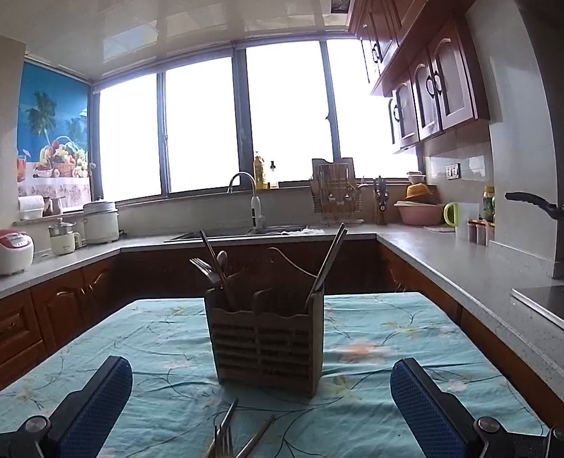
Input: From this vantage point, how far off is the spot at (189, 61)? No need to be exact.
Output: Looks like 205 cm.
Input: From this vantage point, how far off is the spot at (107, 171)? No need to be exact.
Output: Looks like 221 cm.
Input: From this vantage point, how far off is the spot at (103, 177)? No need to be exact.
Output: Looks like 221 cm.
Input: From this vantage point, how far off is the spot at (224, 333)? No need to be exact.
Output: Looks like 37 cm.
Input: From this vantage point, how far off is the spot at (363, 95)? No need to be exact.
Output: Looks like 198 cm.
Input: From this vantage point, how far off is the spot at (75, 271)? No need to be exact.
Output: Looks like 118 cm.
